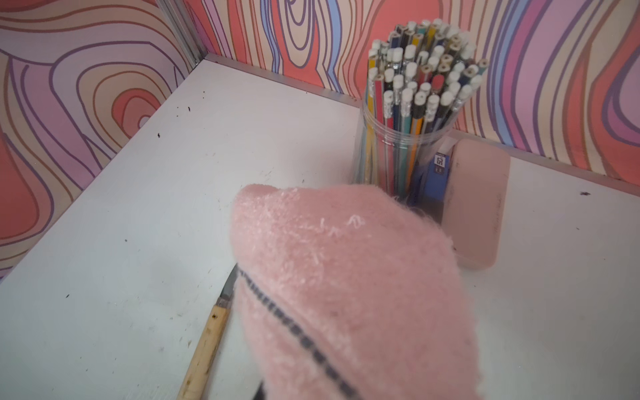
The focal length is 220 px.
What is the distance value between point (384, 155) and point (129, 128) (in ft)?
1.758

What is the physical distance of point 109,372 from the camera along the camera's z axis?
0.884 feet

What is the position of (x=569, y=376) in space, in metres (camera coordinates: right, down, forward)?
(0.266, 0.167, 0.229)

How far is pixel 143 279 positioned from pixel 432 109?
38.9cm

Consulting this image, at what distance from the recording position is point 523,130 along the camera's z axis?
334 millimetres

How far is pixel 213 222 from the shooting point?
33.7 centimetres

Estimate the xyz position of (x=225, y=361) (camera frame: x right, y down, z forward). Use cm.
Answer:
(-9.8, 17.6, 26.2)

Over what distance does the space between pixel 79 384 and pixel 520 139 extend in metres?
0.674

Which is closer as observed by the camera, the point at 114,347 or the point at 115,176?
the point at 114,347

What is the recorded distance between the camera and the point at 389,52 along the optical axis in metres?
0.168

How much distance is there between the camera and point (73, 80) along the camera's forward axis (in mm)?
375

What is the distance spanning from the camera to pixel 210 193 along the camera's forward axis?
35.9 cm

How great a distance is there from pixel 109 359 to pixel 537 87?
24.70 inches

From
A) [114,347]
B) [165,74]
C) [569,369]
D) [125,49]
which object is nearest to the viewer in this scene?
[569,369]

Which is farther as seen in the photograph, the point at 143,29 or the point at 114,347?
the point at 143,29

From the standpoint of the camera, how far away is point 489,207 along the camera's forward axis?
276mm

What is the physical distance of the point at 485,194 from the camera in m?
0.283

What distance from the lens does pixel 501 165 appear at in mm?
296

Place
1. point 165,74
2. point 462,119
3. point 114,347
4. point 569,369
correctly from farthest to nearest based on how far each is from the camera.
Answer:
1. point 165,74
2. point 462,119
3. point 114,347
4. point 569,369

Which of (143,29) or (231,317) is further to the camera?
(143,29)

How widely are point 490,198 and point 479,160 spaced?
0.051 m

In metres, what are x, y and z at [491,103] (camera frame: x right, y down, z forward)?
(0.268, -0.131, 0.328)

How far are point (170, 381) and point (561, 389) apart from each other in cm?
41.7
